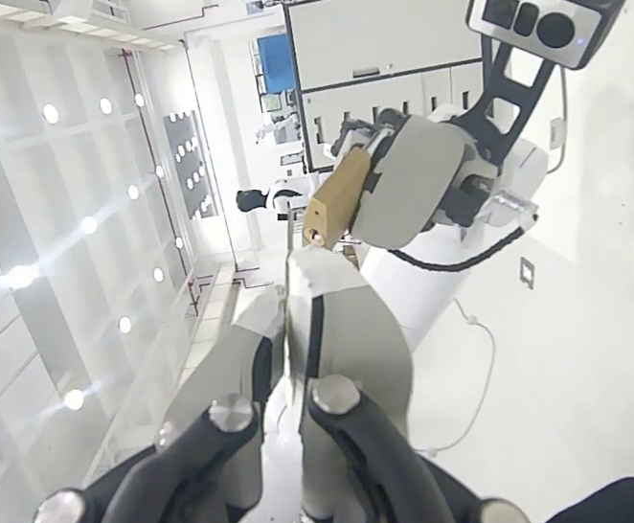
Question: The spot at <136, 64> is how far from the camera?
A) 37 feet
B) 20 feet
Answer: B)

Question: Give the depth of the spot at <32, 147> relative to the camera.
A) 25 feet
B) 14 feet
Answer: B)

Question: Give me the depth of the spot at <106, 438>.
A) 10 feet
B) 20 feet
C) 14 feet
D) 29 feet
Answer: C)

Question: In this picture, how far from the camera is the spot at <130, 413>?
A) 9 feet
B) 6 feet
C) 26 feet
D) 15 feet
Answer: D)

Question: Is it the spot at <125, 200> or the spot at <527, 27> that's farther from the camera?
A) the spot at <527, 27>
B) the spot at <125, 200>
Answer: B)

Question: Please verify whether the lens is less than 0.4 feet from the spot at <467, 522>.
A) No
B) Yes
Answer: B)

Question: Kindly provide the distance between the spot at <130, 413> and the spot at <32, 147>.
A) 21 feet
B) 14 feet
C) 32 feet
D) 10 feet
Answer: D)

